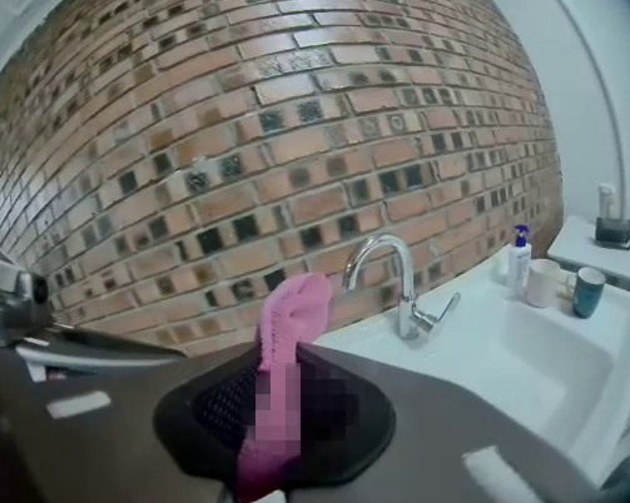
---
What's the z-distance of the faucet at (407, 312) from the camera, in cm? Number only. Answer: 37.7
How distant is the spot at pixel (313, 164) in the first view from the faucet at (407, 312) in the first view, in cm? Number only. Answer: 35.0
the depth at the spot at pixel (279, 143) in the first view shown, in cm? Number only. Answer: 31.8
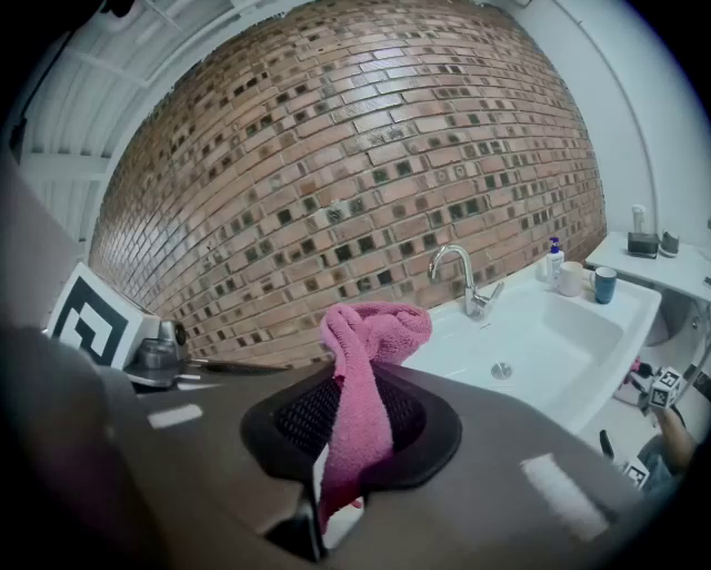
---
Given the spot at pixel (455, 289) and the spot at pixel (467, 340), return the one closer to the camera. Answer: spot at pixel (467, 340)
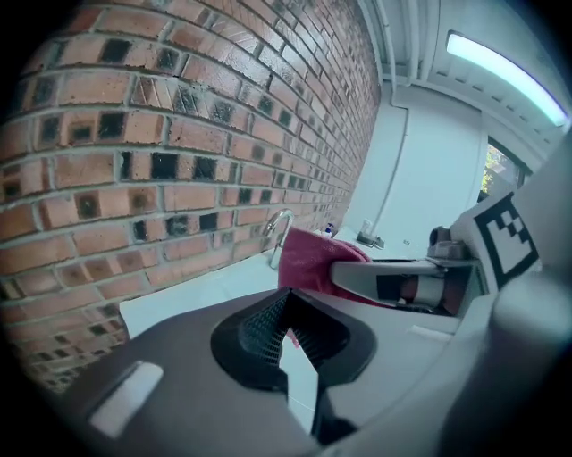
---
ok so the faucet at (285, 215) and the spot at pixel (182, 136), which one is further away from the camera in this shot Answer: faucet at (285, 215)
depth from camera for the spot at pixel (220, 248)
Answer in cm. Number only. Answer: 35.2
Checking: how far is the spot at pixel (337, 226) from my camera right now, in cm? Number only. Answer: 148.6
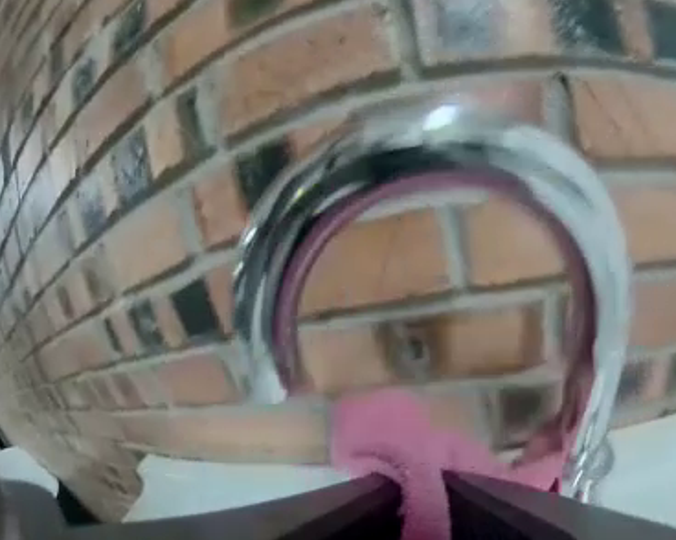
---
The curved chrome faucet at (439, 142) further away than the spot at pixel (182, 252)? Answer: no
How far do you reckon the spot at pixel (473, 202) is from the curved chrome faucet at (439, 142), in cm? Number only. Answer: 9.0
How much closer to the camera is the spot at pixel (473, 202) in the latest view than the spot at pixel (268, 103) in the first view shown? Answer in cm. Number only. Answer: 15.6
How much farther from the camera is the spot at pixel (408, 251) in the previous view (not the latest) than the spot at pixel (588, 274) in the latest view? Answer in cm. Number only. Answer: 108.0
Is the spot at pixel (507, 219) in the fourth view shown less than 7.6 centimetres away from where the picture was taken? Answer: no
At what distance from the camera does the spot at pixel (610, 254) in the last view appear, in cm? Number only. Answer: 5.7
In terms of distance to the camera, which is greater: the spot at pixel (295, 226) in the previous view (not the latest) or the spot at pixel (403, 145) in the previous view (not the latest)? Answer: spot at pixel (403, 145) in the previous view (not the latest)
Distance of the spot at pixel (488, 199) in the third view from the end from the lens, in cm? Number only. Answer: 45.1
